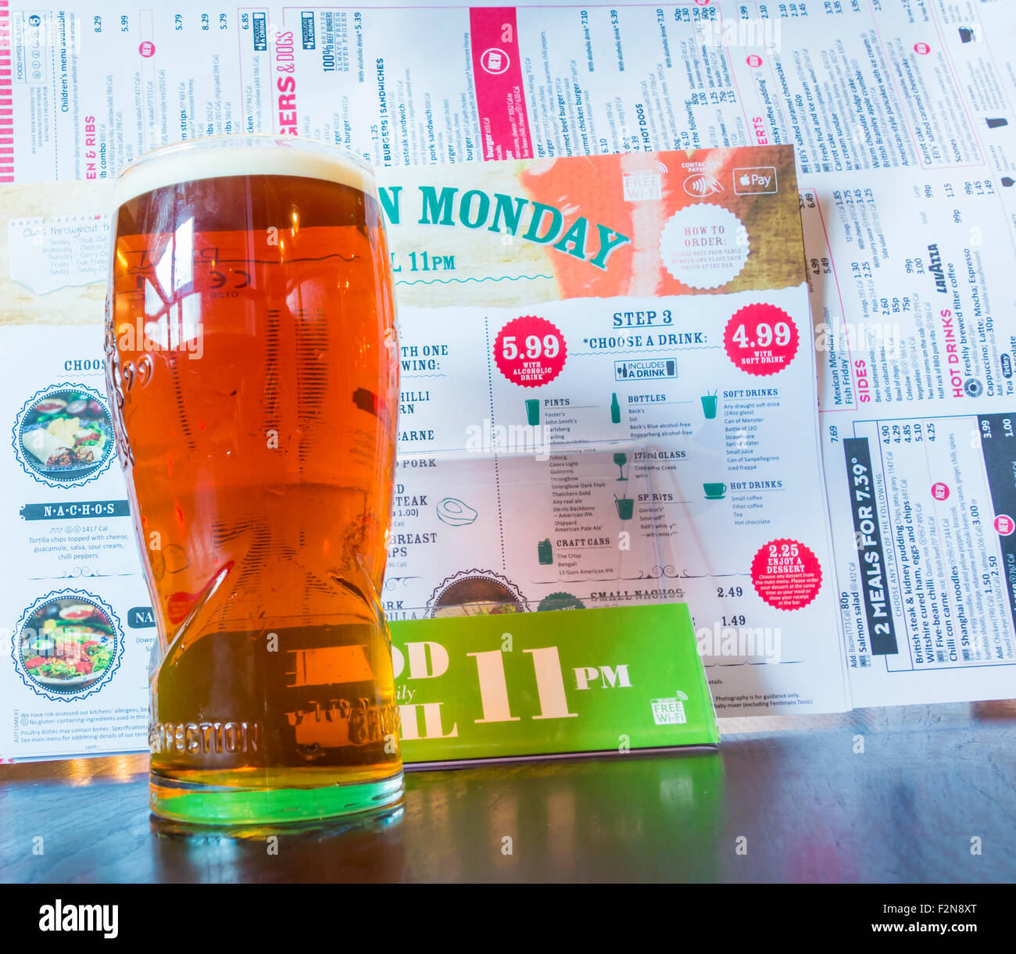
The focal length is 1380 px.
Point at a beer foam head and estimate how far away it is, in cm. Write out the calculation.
Pixel: (242, 164)
Edges: (120, 174), (359, 159)
Apparent size = √((359 - 120)² + (174 - 159)²) = 239 px
True size ≈ 6.2 cm
Depth = focal length × true size / apparent size = 1380 × 6.2 / 239 = 35.8 cm
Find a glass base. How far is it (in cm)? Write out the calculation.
Pixel: (268, 801)
Edges: (148, 802), (400, 798)
Apparent size = √((400 - 148)² + (802 - 798)²) = 252 px
True size ≈ 6.1 cm
Depth = focal length × true size / apparent size = 1380 × 6.1 / 252 = 33.4 cm
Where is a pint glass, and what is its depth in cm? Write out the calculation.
Pixel: (258, 471)
Edges: (237, 136), (278, 817)
Apparent size = √((278 - 237)² + (817 - 136)²) = 682 px
True size ≈ 17.2 cm
Depth = focal length × true size / apparent size = 1380 × 17.2 / 682 = 34.8 cm
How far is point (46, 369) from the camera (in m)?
0.490
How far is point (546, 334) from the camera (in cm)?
50.3
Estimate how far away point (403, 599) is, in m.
0.478
